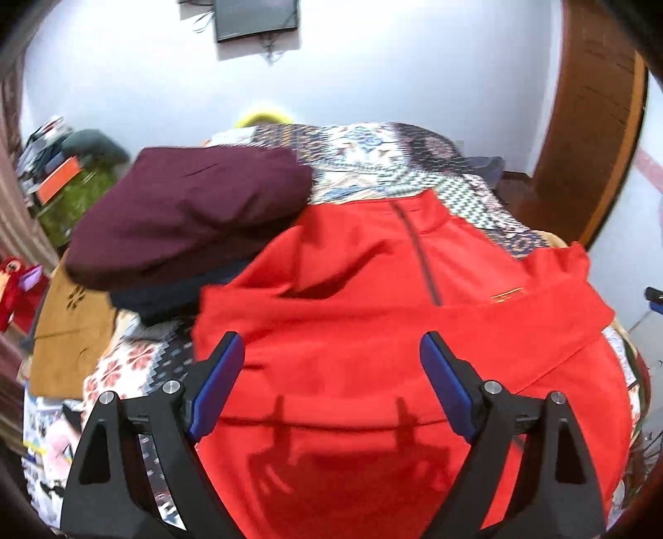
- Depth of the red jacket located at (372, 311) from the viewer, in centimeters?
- About 27.2 centimeters.
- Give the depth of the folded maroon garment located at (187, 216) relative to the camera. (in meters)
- It's roughly 0.186 meters from the lens.
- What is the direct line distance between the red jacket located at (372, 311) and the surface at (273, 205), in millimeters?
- Somewhere around 151 millimeters.
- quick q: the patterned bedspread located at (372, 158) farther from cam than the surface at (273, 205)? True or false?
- true
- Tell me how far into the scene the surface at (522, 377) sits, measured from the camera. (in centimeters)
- Depth: 19.3 centimeters.
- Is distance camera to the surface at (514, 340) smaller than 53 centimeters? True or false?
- true
